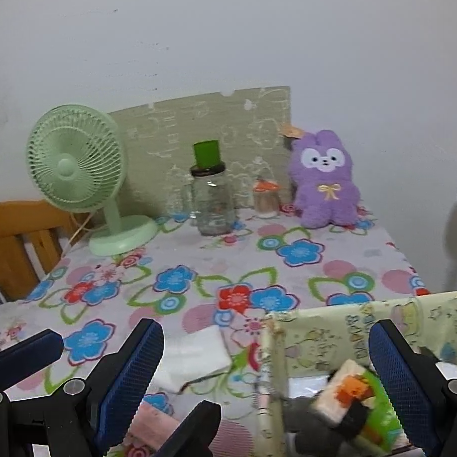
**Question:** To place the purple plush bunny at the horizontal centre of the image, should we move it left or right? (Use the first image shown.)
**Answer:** Left

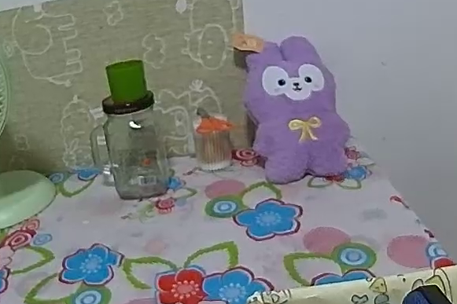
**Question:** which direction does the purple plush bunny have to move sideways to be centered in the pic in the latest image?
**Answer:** Left

